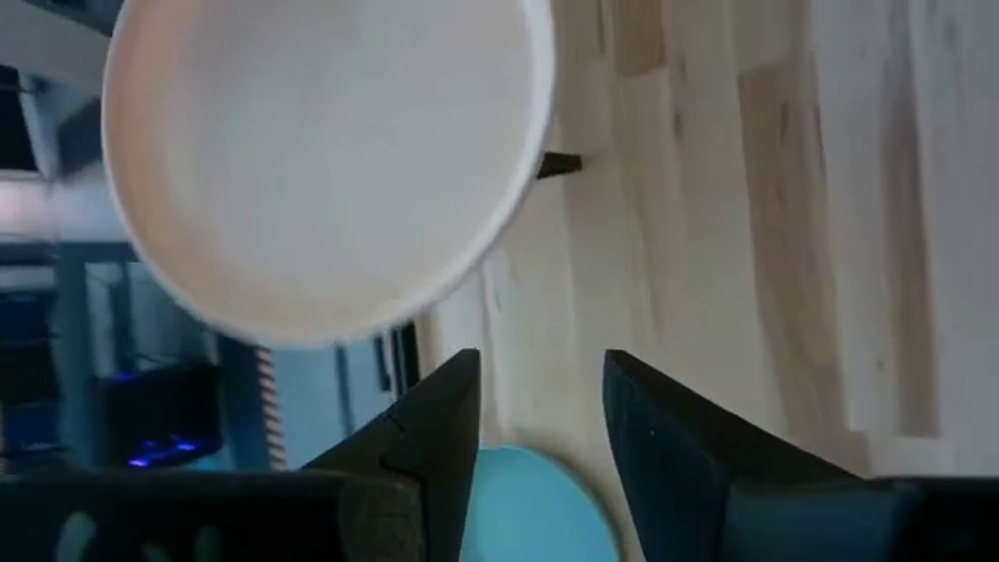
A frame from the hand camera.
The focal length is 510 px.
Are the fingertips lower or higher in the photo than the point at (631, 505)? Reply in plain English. In the photo, the fingertips appear higher than the point at (631, 505).
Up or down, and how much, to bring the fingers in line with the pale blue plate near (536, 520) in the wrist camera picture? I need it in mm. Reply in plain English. That's 294 mm down, gripper frame.
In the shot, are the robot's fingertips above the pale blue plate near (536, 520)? Yes.
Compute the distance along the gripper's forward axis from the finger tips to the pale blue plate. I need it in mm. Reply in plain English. Approximately 253 mm.
